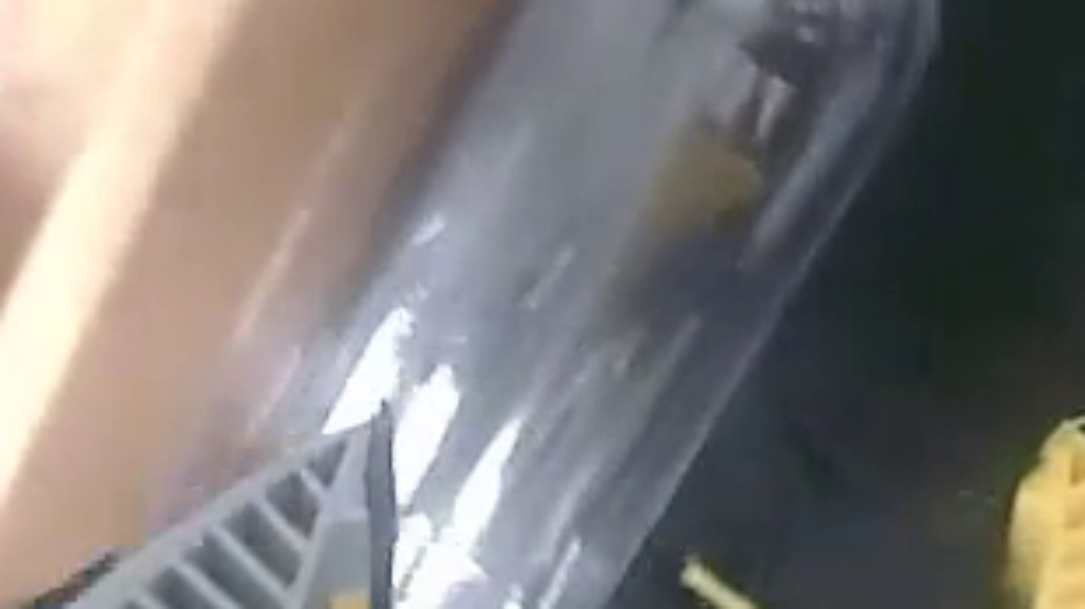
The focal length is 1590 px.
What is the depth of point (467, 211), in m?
0.153
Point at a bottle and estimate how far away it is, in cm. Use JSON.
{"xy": [708, 64], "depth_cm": 14.8}
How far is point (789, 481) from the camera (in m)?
0.168
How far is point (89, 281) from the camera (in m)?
0.124
